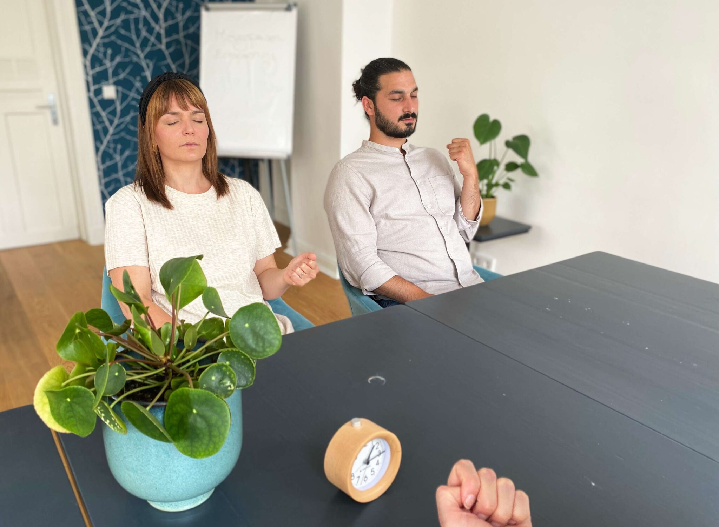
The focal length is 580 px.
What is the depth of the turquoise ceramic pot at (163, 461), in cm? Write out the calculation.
Edges: (109, 469), (242, 435)
Actual span ~ 17.3 cm
Span in pixels = sqrt((242 - 109)**2 + (469 - 435)**2) = 137 px
Distance = focal length * actual span / span in pixels = 580 * 17.3 / 137 = 73.2 cm
